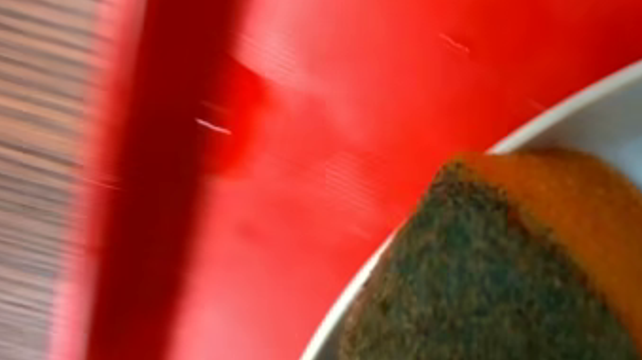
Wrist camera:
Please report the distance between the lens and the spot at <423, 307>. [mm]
69
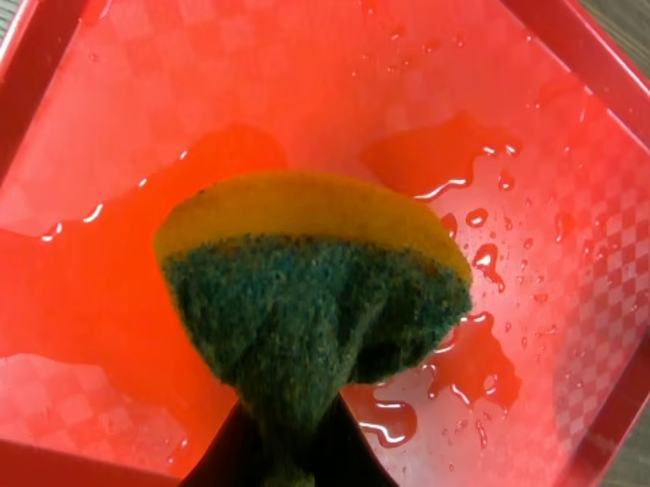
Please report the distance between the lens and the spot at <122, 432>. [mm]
181
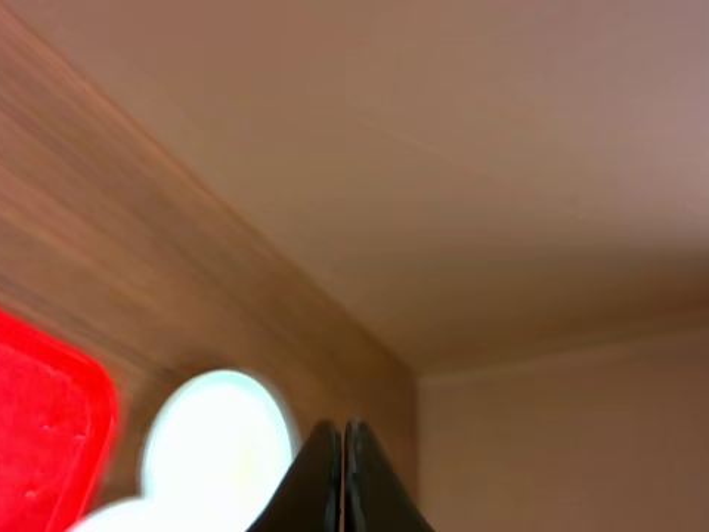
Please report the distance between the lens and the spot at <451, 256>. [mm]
624
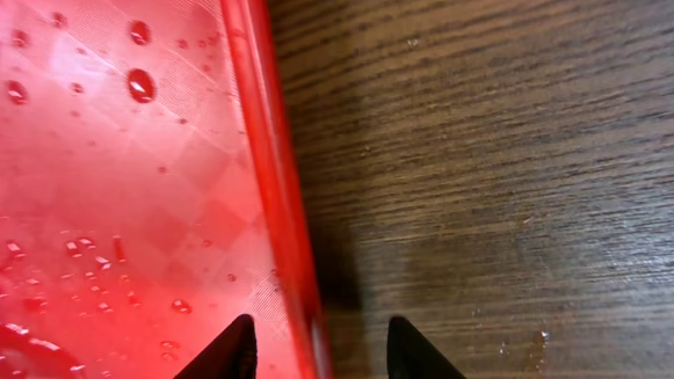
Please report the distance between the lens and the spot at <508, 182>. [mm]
88
